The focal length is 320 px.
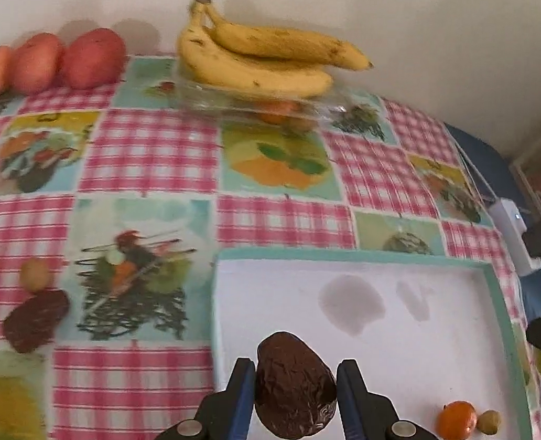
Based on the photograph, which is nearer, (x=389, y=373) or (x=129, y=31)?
(x=389, y=373)

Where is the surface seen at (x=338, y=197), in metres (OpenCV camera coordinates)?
(0.064, -0.022, 0.301)

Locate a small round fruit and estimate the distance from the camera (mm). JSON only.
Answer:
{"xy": [35, 273], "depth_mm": 176}

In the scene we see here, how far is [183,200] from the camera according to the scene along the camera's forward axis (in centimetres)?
25.6

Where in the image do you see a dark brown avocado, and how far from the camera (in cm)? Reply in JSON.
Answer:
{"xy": [294, 393], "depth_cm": 10.0}

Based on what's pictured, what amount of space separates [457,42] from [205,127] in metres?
0.401

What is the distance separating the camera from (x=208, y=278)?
22.9 centimetres

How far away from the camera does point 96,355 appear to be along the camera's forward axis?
17.6cm

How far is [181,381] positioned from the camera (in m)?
0.183

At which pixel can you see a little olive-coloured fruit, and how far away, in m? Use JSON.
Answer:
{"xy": [489, 421], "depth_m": 0.195}

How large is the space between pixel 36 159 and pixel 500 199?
568 millimetres

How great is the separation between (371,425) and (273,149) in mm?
282

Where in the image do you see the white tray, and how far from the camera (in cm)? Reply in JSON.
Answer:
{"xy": [418, 275], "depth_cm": 28.1}

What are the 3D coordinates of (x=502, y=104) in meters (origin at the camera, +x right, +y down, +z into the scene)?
(0.425, -0.245, 0.470)

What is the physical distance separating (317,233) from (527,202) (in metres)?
0.505

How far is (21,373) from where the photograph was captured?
15.1 centimetres

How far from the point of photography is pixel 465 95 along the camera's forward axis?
46.4 cm

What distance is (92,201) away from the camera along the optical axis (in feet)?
0.770

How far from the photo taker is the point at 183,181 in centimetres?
26.5

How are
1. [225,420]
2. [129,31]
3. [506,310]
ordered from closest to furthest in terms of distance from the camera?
[225,420], [506,310], [129,31]

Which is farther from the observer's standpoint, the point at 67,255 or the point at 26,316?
the point at 67,255
